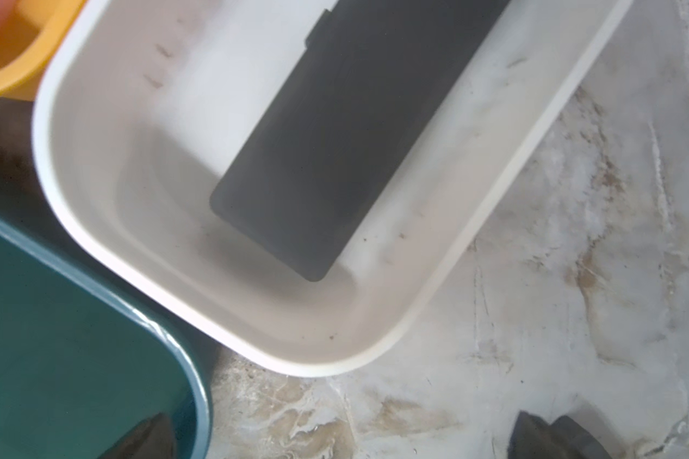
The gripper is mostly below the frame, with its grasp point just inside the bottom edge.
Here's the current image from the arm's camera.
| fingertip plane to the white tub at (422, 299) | 65 mm |
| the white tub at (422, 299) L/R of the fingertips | right |
